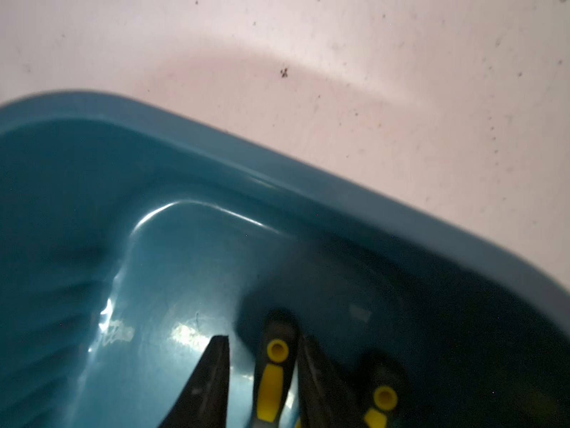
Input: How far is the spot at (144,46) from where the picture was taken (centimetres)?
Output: about 11.0 centimetres
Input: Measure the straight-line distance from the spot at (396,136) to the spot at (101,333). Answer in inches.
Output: about 6.3 inches
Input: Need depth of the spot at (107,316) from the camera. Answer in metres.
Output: about 0.108 metres
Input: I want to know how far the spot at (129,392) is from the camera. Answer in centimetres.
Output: about 11.0 centimetres
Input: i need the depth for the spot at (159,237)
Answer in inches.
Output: about 4.2 inches
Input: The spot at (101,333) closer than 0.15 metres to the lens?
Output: yes
